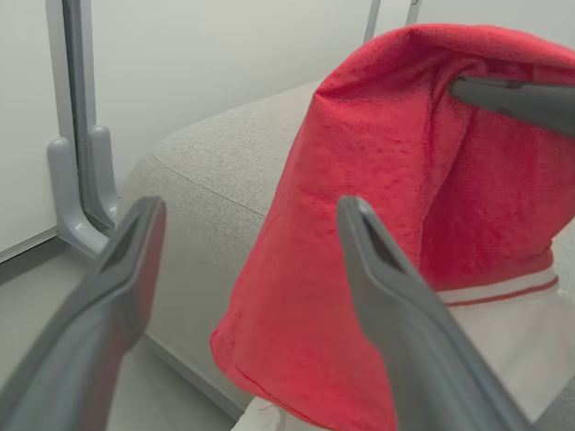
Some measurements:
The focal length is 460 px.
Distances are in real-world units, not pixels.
point-to-point distance point column 521, row 158–point column 247, row 169 = 296 mm
point column 521, row 158 camera depth = 198 mm
larger camera distance point column 15, row 280 or point column 533, row 353 = Point column 15, row 280
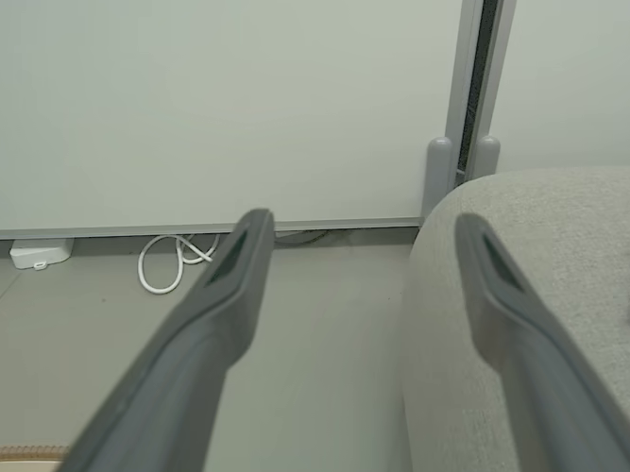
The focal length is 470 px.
point-to-point distance point column 441, row 237–point column 327, row 95 = 351 mm
point column 101, row 8 camera depth = 608 mm
larger camera distance point column 441, row 237 or point column 348, row 311 = Point column 348, row 311
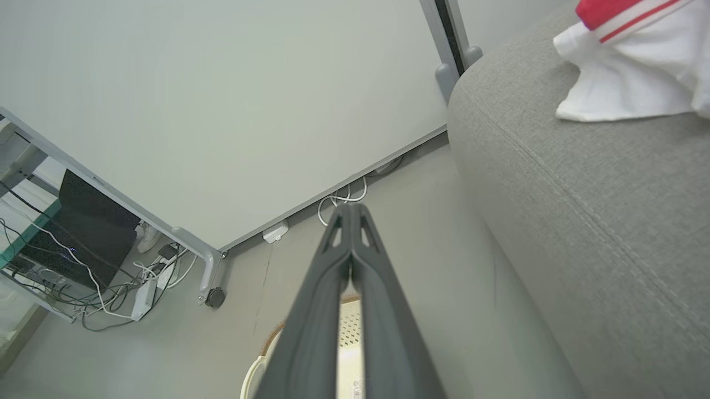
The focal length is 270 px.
point-to-point distance point column 68, row 219–point column 588, row 127 = 2168 mm
point column 418, row 136 camera depth = 781 mm
larger camera distance point column 481, row 293 or point column 553, row 230 = Point column 481, row 293
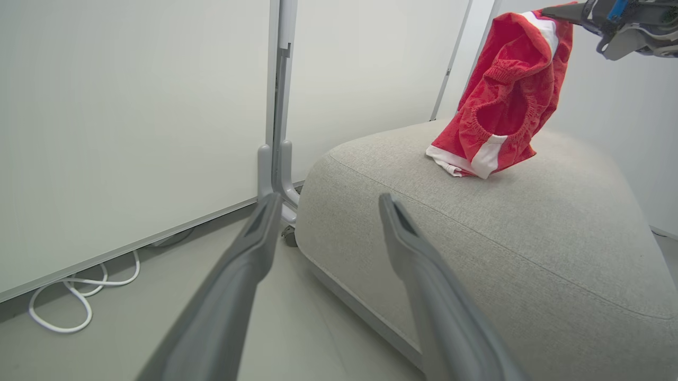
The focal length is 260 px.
point-to-point distance point column 281, row 317–point column 146, row 84 = 518 mm
point column 281, row 317 camera depth = 533 mm
larger camera distance point column 403, row 38 or point column 500, row 311 = Point column 403, row 38
